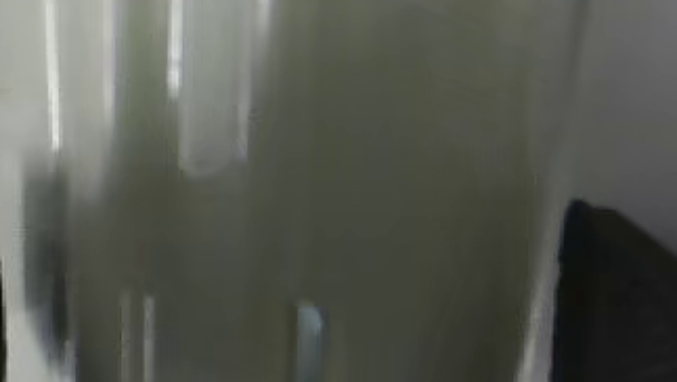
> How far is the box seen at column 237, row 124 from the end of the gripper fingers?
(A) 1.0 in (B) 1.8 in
B
